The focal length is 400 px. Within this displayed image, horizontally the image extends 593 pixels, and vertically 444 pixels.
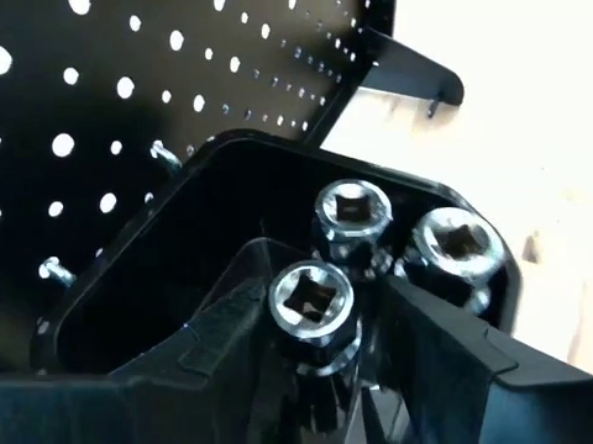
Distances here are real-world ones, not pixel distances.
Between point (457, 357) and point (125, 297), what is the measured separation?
96mm

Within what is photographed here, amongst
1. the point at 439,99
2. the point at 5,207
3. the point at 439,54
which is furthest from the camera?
the point at 439,54

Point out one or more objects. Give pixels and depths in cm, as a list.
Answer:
- silver socket (310, 300): 9.6 cm
- small black bin (192, 234): 14.1 cm

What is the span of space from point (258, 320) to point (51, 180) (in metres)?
0.063

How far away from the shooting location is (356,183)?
0.122 metres

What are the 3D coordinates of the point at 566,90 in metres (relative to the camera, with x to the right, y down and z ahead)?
(0.193, -0.094, 0.286)

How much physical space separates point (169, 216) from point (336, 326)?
70 mm

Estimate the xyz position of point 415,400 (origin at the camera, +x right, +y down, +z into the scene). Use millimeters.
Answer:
(25, 38, 85)

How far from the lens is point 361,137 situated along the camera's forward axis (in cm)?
29.3

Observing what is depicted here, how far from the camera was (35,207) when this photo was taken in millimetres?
97

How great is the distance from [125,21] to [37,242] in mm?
62

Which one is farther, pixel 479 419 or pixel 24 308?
pixel 24 308

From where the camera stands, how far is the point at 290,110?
21.3 centimetres

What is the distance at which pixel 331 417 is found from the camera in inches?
4.05

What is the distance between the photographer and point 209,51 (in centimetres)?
13.8

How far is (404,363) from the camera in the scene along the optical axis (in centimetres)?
9.0

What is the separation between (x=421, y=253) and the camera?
109 millimetres

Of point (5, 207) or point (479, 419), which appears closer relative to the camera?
point (479, 419)
